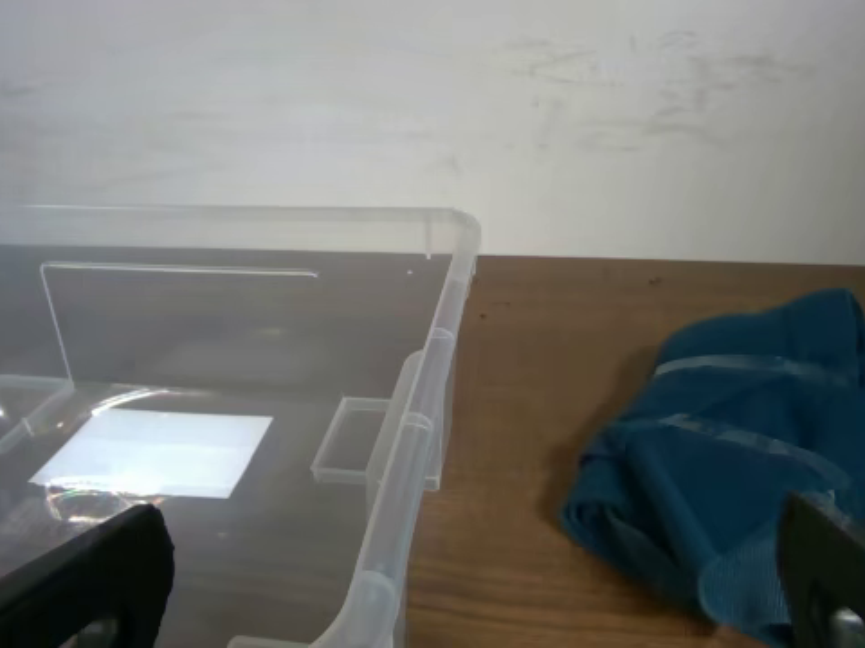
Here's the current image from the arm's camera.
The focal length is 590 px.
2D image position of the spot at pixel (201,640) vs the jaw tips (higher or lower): Lower.
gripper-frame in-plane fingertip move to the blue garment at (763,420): Right by 15.8cm; down by 9.5cm.
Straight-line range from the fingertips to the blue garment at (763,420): 25.4cm.
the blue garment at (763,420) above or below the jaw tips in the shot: Above.
